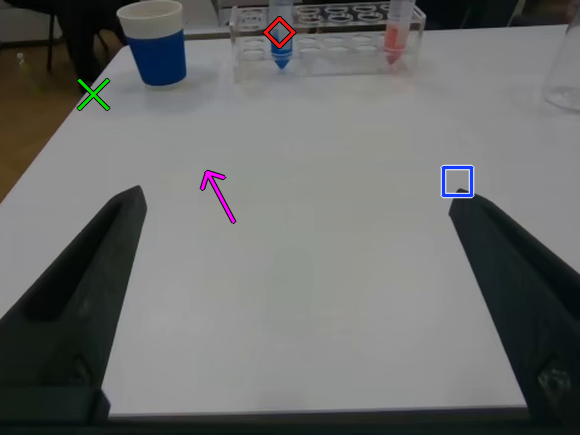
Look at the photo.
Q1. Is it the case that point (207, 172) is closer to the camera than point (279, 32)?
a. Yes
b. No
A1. a

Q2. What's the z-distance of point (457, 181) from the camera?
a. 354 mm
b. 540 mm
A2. a

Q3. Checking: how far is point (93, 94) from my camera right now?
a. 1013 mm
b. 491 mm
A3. b

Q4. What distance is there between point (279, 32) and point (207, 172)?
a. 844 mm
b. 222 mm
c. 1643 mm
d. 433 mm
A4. b

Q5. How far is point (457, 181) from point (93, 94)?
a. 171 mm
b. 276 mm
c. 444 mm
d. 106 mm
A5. c

